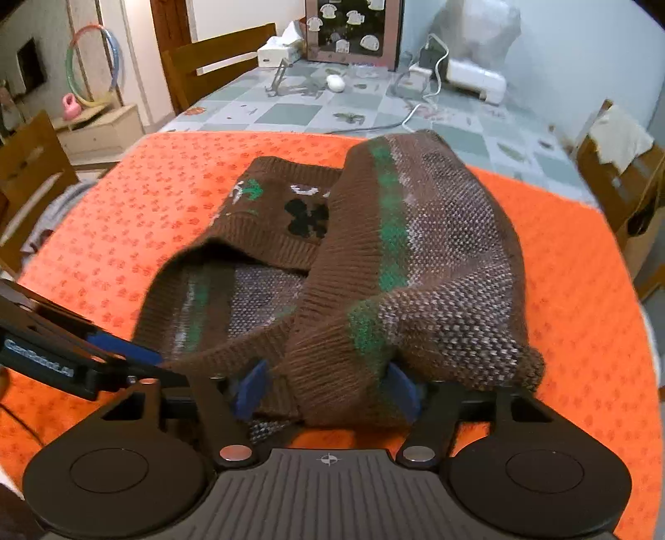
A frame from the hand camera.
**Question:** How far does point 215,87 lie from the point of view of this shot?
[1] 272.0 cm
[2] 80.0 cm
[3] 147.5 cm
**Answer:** 2

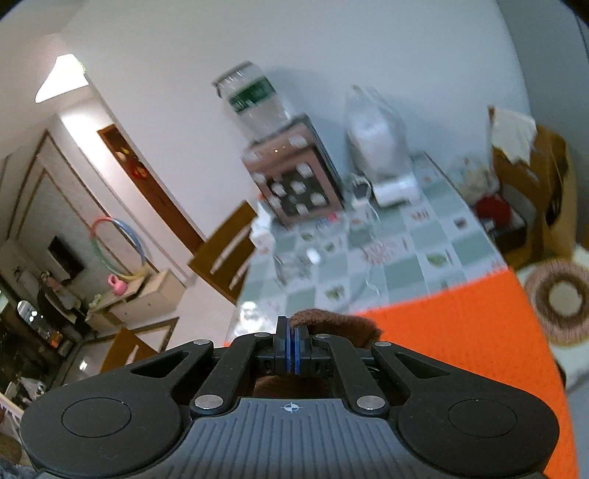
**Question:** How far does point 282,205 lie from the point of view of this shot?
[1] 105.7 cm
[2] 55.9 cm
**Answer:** 1

